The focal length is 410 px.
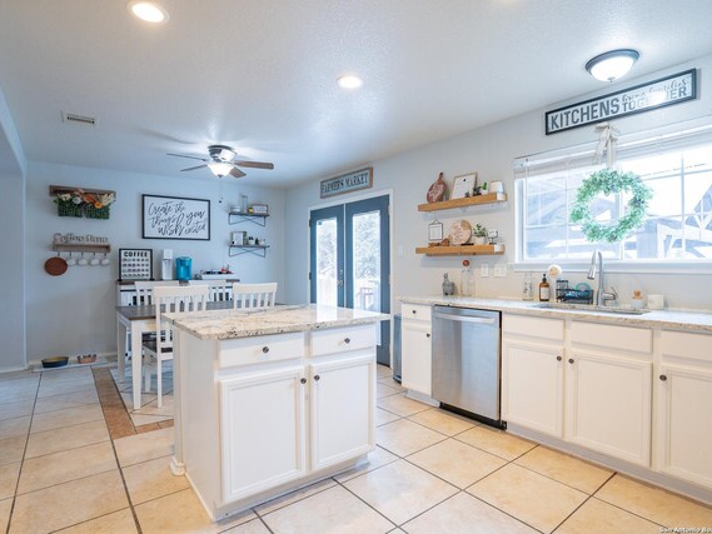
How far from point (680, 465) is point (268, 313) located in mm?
2337

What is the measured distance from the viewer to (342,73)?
260cm

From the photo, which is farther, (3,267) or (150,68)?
(3,267)

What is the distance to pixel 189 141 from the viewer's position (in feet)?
13.1

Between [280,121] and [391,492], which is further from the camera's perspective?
[280,121]

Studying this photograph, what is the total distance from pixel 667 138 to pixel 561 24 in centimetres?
113

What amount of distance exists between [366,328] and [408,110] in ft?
6.11

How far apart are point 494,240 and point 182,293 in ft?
8.68

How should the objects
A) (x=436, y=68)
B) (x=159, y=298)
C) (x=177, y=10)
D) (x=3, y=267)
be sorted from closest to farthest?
1. (x=177, y=10)
2. (x=436, y=68)
3. (x=159, y=298)
4. (x=3, y=267)

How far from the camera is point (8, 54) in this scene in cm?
239

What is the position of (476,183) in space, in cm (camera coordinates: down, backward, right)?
(-75, -361, 108)

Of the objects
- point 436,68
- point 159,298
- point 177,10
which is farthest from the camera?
point 159,298

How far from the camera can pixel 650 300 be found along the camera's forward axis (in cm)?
252

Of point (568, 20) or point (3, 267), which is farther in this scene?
point (3, 267)

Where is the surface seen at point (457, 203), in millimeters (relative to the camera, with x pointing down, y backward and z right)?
(-572, -3613, 909)

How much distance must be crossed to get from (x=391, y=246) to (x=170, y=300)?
7.50ft

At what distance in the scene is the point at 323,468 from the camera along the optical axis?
2.17 meters

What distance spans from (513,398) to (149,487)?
227 centimetres

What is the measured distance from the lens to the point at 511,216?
3368 mm

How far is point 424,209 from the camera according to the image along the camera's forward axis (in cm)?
393

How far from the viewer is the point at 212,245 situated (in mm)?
5874

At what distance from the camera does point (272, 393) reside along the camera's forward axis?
77.5 inches

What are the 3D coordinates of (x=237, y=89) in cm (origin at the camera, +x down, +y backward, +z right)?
(-123, -284, -82)
